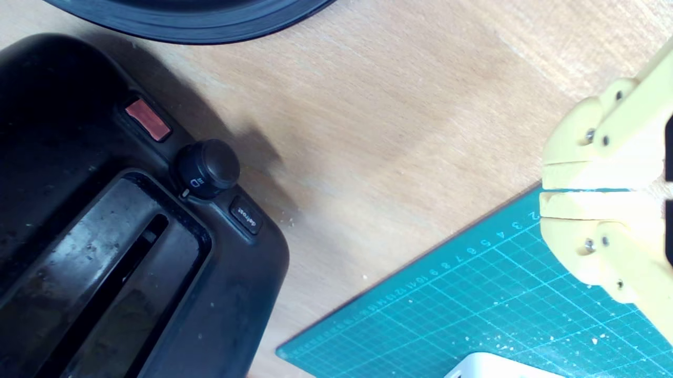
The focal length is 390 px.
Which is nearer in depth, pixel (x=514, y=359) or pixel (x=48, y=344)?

Pixel (x=48, y=344)

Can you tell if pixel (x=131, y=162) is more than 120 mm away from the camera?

Yes

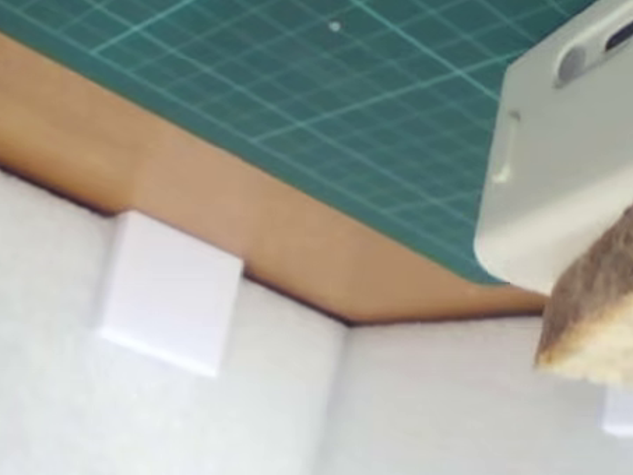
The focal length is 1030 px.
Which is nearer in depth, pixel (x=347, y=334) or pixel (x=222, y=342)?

Pixel (x=222, y=342)

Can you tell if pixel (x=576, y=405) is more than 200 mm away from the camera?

Yes

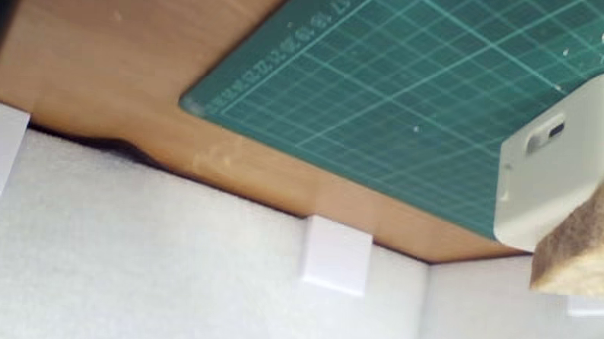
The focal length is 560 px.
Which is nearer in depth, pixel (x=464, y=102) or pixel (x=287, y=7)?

Pixel (x=287, y=7)

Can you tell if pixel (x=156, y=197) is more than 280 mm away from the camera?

Yes

